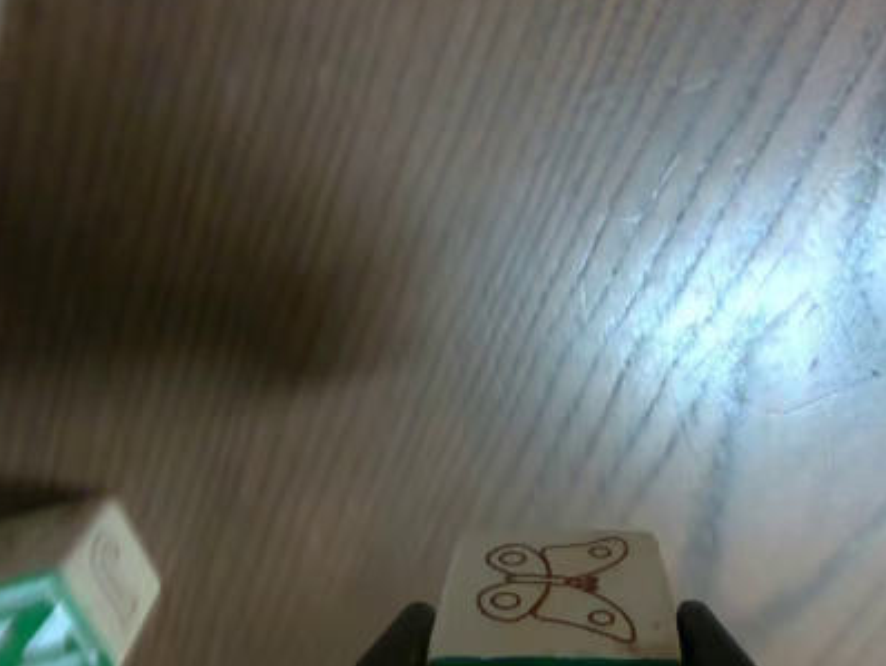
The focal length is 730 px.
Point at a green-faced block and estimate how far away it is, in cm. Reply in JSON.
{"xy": [557, 660], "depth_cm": 7.5}
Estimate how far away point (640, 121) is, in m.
0.16
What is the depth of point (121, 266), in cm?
15.2
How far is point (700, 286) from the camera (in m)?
0.17
